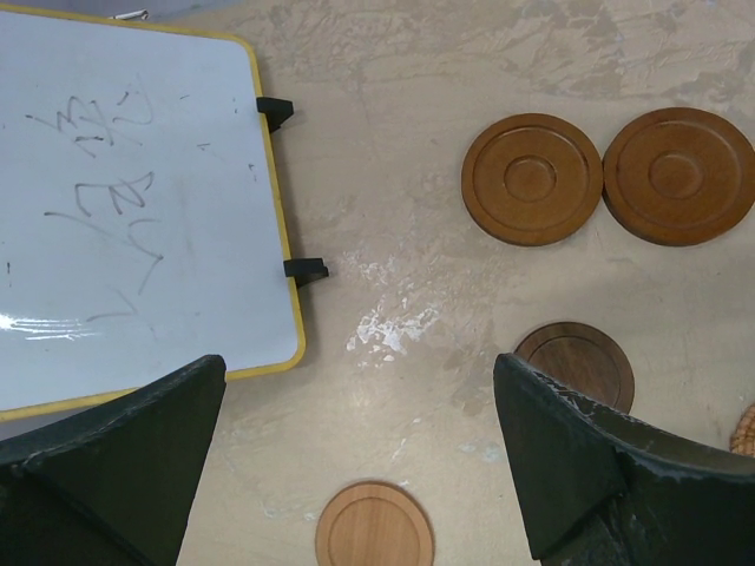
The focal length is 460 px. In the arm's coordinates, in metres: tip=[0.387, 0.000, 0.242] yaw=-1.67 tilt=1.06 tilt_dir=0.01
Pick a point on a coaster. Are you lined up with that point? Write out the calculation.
Coaster: pixel (680, 165)
Spot straight below the gripper: (420, 379)
Gap right in the image ≈ 0.204 m
Gap up in the image ≈ 0.160 m
Image right, in the arm's axes = (cos(yaw), sin(yaw)) = (cos(-1.67), sin(-1.67)) = (-0.099, -0.995)
Image up, in the arm's axes = (-sin(yaw), cos(yaw)) = (0.995, -0.099)
Move = gap right × image right + gap up × image up = 0.204 × (-0.099, -0.995) + 0.160 × (0.995, -0.099) = (0.139, -0.219) m
Target = tip + move = (0.387, 0.000) + (0.139, -0.219) = (0.526, -0.219) m
Length of the move = √(0.139² + (-0.219)²) = 0.259 m
Lined up (within 0.02 m)? 0.259 ≥ 0.02, so no
